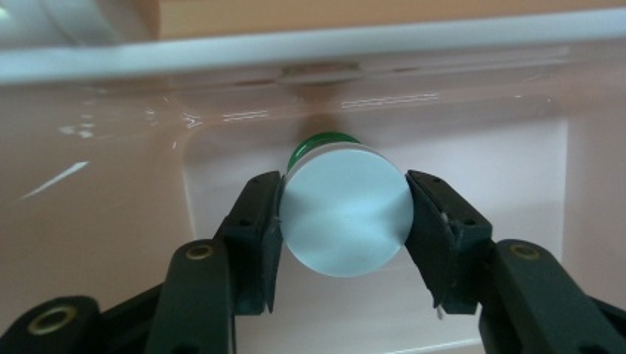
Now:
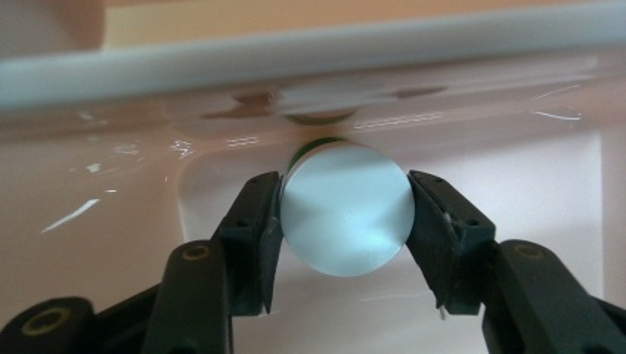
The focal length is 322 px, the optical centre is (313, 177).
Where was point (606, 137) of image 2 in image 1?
[572, 124]
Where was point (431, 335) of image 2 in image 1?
[410, 298]
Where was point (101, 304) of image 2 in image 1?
[106, 266]
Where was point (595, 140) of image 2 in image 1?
[563, 126]
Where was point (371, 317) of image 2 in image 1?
[357, 281]
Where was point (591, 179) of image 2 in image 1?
[557, 161]
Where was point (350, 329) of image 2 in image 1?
[338, 292]
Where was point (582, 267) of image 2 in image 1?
[544, 239]
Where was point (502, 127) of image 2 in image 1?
[483, 111]
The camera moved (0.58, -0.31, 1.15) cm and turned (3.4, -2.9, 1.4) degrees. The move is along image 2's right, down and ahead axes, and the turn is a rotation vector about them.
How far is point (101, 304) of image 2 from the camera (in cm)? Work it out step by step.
In image 1: (106, 266)
Lens distortion: small
Without the rotation = (106, 266) rotated by (-3.4, 2.9, -1.4) degrees = (127, 289)
Disparity in x = 127 - 101 = 26 px
Pixels from centre = 127 - 313 = -186 px
Depth = (focal length × move right - pixels from centre × move ahead) / disparity = (322 × 0.58 - (-186) × 1.15) / 26 = (186.76 - (-213.9)) / 26 = 400.66 / 26 = 15.4 cm
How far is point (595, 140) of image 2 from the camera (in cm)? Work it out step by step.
In image 1: (563, 126)
Lens distortion: small
Without the rotation = (563, 126) rotated by (-3.4, 2.9, -1.4) degrees = (587, 137)
Disparity in x = 587 - 595 = -8 px, too small to triangulate
Depth by eye ≈ 15.5 cm
